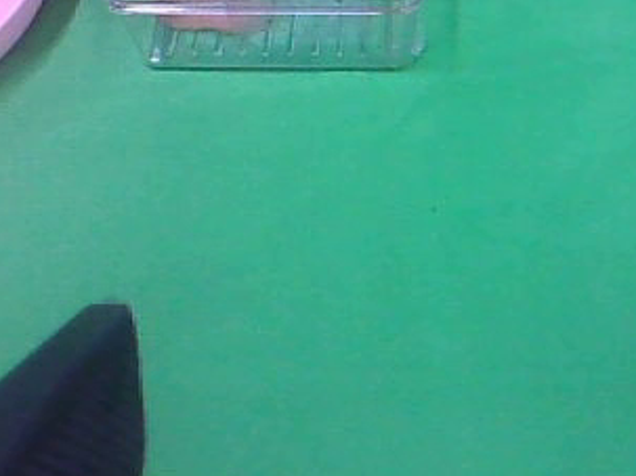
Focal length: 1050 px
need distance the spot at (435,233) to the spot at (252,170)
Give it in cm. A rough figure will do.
Around 8 centimeters
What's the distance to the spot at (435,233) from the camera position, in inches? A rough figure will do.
Around 16 inches
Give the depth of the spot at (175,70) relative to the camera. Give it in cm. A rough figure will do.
Around 46 centimeters
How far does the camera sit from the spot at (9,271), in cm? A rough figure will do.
Around 42 centimeters
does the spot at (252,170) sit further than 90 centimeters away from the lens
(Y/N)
N
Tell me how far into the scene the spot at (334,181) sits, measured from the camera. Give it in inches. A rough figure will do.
Around 17 inches
